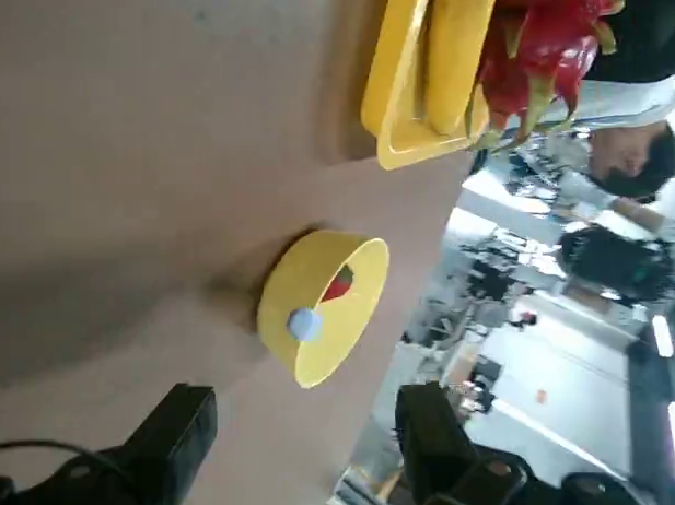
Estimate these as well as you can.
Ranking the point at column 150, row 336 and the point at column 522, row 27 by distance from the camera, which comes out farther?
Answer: Comparing how far the point at column 150, row 336 and the point at column 522, row 27 are from the camera, the farther is the point at column 522, row 27.
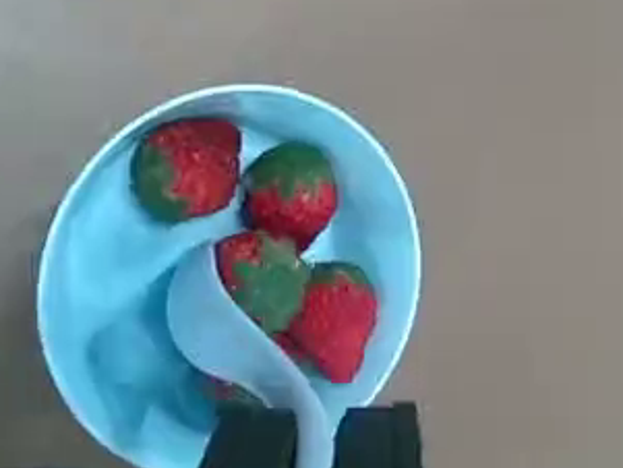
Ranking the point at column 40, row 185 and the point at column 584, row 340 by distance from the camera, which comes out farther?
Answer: Comparing how far the point at column 40, row 185 and the point at column 584, row 340 are from the camera, the farther is the point at column 584, row 340.
